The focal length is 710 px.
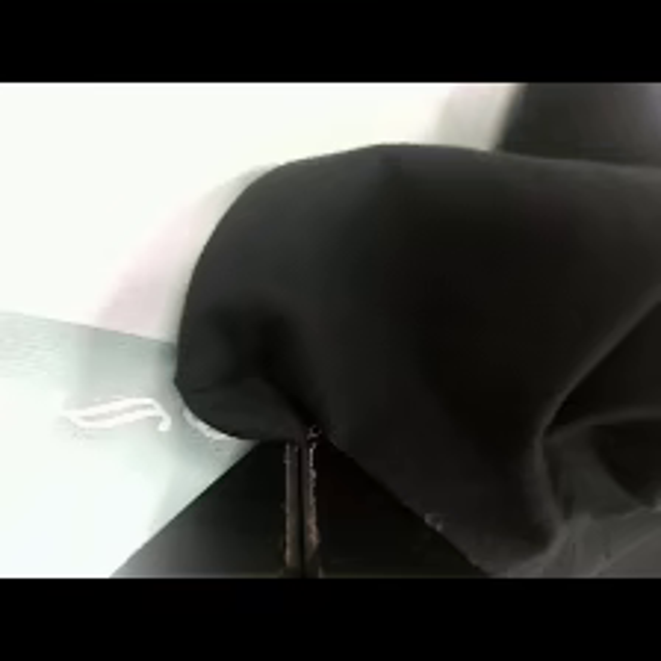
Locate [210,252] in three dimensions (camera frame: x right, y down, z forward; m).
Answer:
(-0.022, -0.020, 0.161)

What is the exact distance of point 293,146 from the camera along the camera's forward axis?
16.7 cm

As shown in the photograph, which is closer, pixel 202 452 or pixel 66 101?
pixel 66 101

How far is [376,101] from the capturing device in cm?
17.7

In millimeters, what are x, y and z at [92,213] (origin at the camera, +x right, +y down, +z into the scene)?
(-43, -26, 143)

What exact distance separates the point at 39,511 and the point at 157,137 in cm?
8.9

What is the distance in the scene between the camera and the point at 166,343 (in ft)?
0.55

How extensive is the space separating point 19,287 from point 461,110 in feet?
0.42

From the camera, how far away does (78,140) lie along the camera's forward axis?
0.447 feet

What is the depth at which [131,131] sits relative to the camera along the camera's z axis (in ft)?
0.47

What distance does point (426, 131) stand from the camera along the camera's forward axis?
0.629 ft

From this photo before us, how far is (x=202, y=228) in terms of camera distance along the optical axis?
0.526ft

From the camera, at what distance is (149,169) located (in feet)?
0.48

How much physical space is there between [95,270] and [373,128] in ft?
0.26

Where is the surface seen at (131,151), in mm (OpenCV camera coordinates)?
(-36, -39, 144)

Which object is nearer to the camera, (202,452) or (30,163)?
(30,163)

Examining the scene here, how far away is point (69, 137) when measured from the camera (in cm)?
13.5

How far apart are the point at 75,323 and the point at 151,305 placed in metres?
0.02

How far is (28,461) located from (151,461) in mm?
31
